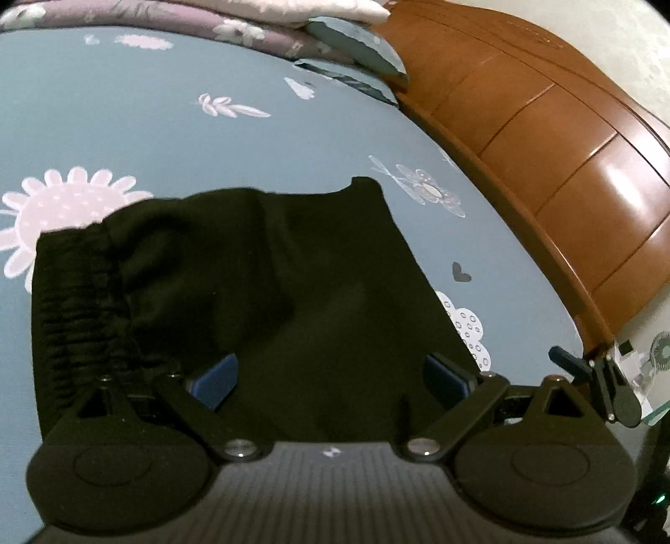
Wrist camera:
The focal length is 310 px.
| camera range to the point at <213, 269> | 6.4 inches |
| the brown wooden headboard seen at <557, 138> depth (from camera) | 24.3 inches |
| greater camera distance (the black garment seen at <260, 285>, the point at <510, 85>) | the point at <510, 85> |
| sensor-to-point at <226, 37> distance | 26.5 inches |
